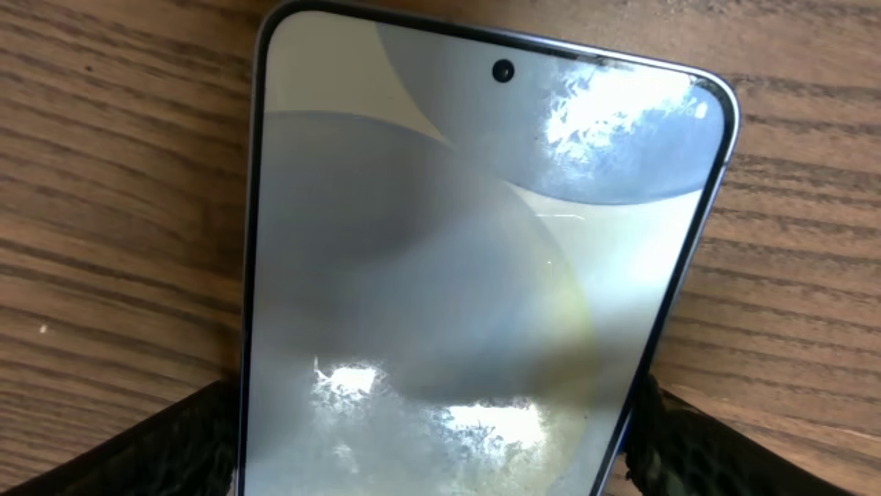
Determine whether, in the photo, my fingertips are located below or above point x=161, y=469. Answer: Above.
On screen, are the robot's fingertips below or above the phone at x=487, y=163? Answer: Below.
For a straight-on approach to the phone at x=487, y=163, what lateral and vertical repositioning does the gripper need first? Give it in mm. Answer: Right by 8mm; up by 53mm.
